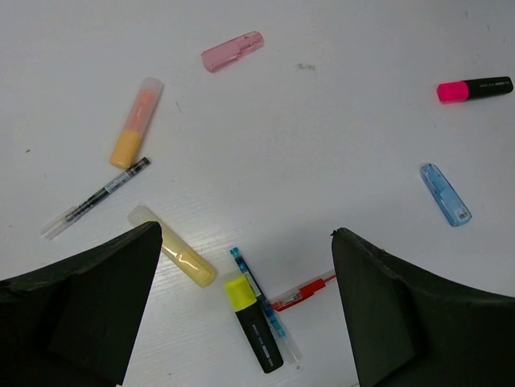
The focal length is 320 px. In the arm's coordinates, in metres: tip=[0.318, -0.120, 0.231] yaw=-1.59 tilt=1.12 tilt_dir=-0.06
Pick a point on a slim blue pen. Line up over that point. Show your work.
Slim blue pen: at (239, 263)
Spot straight below the gripper: (234, 255)
Gap right in the image: about 0.005 m
Gap up in the image: about -0.009 m
Image right, in the arm's axes = (cos(yaw), sin(yaw)) = (cos(-1.59), sin(-1.59)) = (-0.019, -1.000)
Image up, in the arm's axes = (-sin(yaw), cos(yaw)) = (1.000, -0.019)
Move = gap right * image right + gap up * image up = 0.005 * (-0.019, -1.000) + (-0.009) * (1.000, -0.019) = (-0.009, -0.005) m
Goal = tip + move = (0.318, -0.120) + (-0.009, -0.005) = (0.309, -0.125) m
Distance to move = sqrt((-0.009)^2 + (-0.005)^2) = 0.010 m
Lined up already (within 0.02 m)? 0.010 < 0.02, so yes
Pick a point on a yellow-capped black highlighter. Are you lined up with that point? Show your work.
Yellow-capped black highlighter: at (252, 321)
Spot straight below the gripper: (234, 255)
Gap right in the image: about 0.020 m
Gap up in the image: about -0.070 m
Image right, in the arm's axes = (cos(yaw), sin(yaw)) = (cos(-1.59), sin(-1.59)) = (-0.019, -1.000)
Image up, in the arm's axes = (-sin(yaw), cos(yaw)) = (1.000, -0.019)
Move = gap right * image right + gap up * image up = 0.020 * (-0.019, -1.000) + (-0.070) * (1.000, -0.019) = (-0.070, -0.019) m
Goal = tip + move = (0.318, -0.120) + (-0.070, -0.019) = (0.248, -0.139) m
Distance to move = sqrt((-0.070)^2 + (-0.019)^2) = 0.073 m
Lined up (within 0.02 m)? 0.073 >= 0.02, so no
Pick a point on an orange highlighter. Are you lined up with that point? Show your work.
Orange highlighter: at (137, 122)
Spot straight below the gripper: (234, 255)
Gap right in the image: about -0.119 m
Gap up in the image: about 0.151 m
Image right, in the arm's axes = (cos(yaw), sin(yaw)) = (cos(-1.59), sin(-1.59)) = (-0.019, -1.000)
Image up, in the arm's axes = (-sin(yaw), cos(yaw)) = (1.000, -0.019)
Move = gap right * image right + gap up * image up = -0.119 * (-0.019, -1.000) + 0.151 * (1.000, -0.019) = (0.153, 0.116) m
Goal = tip + move = (0.318, -0.120) + (0.153, 0.116) = (0.471, -0.004) m
Distance to move = sqrt(0.153^2 + 0.116^2) = 0.192 m
Lined up (within 0.02 m)? 0.192 >= 0.02, so no
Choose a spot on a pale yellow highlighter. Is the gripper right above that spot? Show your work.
Pale yellow highlighter: at (173, 246)
Spot straight below the gripper: (234, 255)
Gap right in the image: about -0.068 m
Gap up in the image: about 0.008 m
Image right, in the arm's axes = (cos(yaw), sin(yaw)) = (cos(-1.59), sin(-1.59)) = (-0.019, -1.000)
Image up, in the arm's axes = (-sin(yaw), cos(yaw)) = (1.000, -0.019)
Move = gap right * image right + gap up * image up = -0.068 * (-0.019, -1.000) + 0.008 * (1.000, -0.019) = (0.009, 0.068) m
Goal = tip + move = (0.318, -0.120) + (0.009, 0.068) = (0.327, -0.052) m
Distance to move = sqrt(0.009^2 + 0.068^2) = 0.069 m
Lined up (within 0.02 m)? 0.069 >= 0.02, so no
